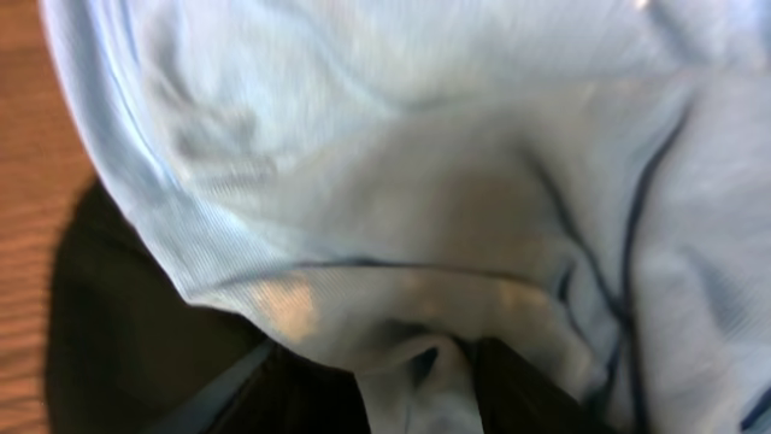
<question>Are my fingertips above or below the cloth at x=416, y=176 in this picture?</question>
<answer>below</answer>
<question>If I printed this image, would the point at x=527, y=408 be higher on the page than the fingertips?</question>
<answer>no</answer>
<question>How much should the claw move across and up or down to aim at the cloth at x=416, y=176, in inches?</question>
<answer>0.3 inches right, 1.6 inches up</answer>
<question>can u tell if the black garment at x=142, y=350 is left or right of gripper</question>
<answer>left</answer>
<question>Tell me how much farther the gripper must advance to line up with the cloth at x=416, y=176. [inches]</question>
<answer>0.6 inches</answer>
